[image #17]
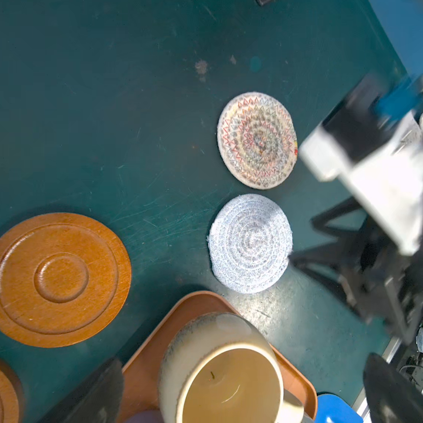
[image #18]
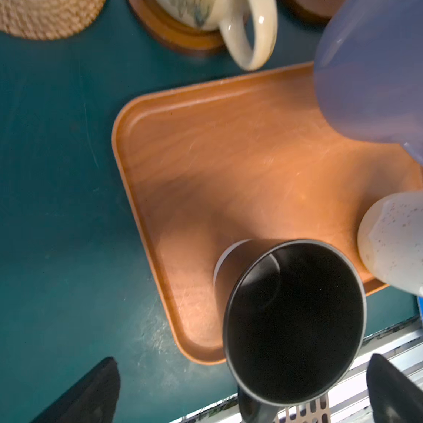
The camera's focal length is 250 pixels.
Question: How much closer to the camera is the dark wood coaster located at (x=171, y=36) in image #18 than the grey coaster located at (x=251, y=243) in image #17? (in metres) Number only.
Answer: 0.088

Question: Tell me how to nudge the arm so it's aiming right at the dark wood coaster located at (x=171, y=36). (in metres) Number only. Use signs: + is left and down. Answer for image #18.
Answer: (0.058, -0.114)

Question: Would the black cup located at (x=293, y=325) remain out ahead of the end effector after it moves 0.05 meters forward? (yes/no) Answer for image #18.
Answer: Yes.

